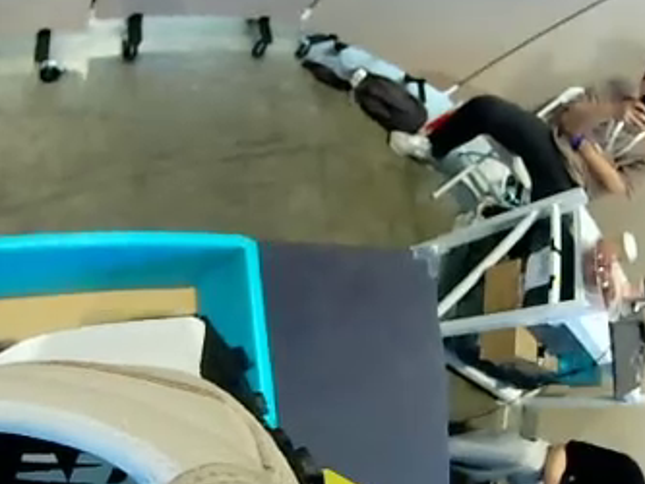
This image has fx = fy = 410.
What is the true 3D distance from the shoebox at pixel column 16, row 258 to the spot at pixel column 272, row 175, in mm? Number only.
1207
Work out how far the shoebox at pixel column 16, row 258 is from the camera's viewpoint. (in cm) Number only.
19.6
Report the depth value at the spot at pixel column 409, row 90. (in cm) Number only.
187.2
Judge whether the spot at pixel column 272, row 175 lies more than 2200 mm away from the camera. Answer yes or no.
No
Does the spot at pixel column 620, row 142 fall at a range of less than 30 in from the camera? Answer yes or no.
No
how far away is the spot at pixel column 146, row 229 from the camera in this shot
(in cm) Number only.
110.1
